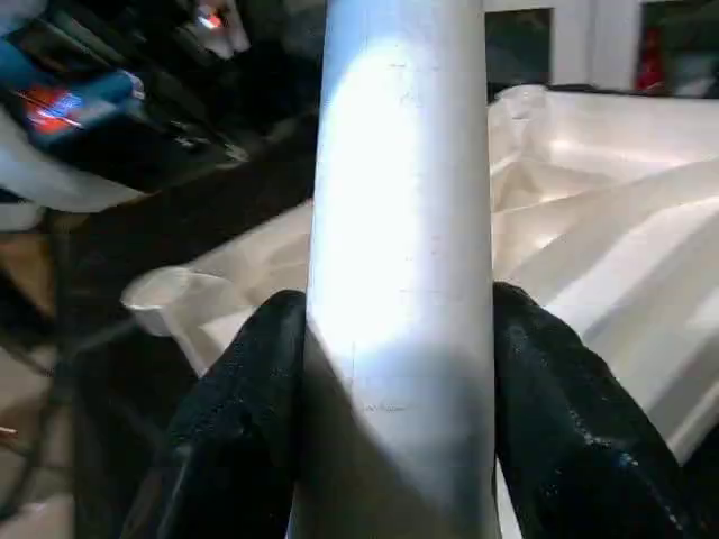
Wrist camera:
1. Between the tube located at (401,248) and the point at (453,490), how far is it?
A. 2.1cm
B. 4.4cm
B.
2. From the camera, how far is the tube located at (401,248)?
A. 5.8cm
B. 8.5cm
B.
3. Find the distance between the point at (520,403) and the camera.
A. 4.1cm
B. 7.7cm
B.
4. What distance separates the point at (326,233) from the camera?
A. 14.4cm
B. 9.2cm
B.
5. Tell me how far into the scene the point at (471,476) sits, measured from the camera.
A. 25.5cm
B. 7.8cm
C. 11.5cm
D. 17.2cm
B.
